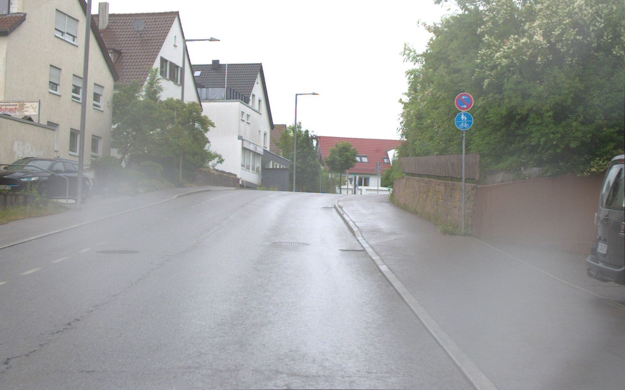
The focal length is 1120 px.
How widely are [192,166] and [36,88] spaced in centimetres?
1775

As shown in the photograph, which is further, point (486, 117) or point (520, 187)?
point (486, 117)

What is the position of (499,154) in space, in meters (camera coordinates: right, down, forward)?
(4.81, -0.92, 28.36)

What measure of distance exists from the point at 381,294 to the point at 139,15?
2462 inches

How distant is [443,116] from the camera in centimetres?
3713

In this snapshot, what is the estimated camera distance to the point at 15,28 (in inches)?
1895

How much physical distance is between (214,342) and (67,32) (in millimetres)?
45110

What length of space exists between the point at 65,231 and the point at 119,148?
34821mm

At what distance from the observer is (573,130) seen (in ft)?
80.2

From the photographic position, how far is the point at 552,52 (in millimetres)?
24996

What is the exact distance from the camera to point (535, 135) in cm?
2563

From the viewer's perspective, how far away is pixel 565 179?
982 inches

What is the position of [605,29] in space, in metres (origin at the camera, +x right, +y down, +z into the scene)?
(6.69, -3.64, 25.28)

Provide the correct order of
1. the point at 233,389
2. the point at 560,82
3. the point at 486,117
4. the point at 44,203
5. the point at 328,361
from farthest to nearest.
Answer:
the point at 44,203, the point at 486,117, the point at 560,82, the point at 328,361, the point at 233,389

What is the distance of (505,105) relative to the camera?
25.9 m

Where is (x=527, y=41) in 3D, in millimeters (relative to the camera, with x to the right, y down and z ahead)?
(4807, -3285, 24657)

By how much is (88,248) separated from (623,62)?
1305 centimetres

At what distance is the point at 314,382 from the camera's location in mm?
8113

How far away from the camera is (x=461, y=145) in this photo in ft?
103

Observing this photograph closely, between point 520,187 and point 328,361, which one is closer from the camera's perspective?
point 328,361

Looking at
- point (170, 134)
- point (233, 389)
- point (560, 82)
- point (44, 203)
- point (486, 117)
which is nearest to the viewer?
point (233, 389)

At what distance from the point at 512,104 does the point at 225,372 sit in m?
17.3

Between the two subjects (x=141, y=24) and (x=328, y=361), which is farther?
(x=141, y=24)
